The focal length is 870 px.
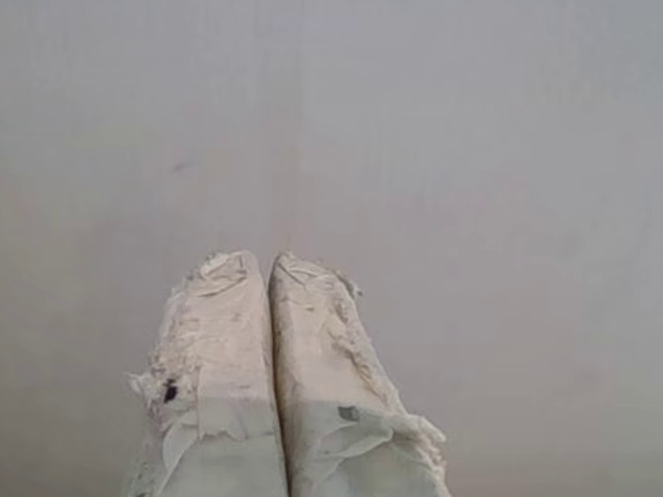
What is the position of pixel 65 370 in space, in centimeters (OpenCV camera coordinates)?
(-17.8, 8.1, 56.4)

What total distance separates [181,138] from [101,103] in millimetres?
45

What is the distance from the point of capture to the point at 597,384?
0.648 metres

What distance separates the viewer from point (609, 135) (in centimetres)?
50.0

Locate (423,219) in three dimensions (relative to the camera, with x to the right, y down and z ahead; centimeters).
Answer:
(4.9, -1.5, 52.0)

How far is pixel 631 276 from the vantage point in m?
0.577

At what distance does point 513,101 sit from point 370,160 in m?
0.077

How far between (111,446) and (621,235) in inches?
14.63

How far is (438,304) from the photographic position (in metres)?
0.570

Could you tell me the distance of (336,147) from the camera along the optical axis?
1.565 feet

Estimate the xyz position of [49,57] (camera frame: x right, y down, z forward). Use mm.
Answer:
(-137, -92, 417)

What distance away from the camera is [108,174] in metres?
0.466

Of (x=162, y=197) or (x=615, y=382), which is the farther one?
(x=615, y=382)

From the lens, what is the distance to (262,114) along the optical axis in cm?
45.7

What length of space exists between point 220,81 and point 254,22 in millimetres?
34

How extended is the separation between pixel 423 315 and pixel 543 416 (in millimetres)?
155

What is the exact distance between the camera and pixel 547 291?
576 mm

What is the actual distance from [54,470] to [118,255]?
22.8cm

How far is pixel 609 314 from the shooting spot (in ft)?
1.964
